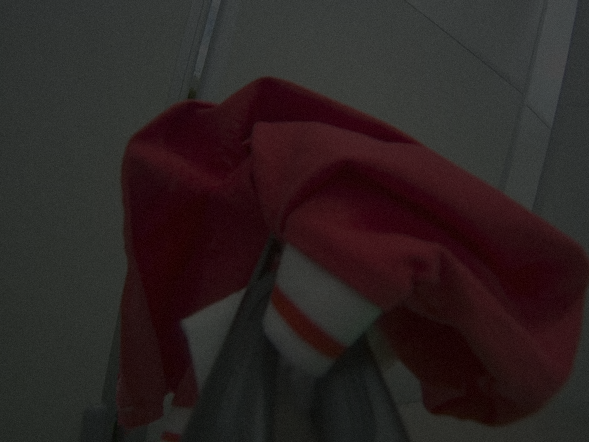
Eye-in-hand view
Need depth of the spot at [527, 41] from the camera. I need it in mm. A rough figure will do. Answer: ~967 mm
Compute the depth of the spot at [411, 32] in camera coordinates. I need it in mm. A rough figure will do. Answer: ~744 mm
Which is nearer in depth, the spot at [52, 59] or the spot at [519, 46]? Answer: The spot at [52, 59]
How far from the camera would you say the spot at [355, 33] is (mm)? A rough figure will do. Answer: ~666 mm
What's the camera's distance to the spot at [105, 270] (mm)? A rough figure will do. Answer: ~520 mm
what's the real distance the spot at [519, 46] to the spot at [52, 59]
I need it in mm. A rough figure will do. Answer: ~1280 mm
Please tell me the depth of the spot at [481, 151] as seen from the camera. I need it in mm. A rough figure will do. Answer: ~993 mm
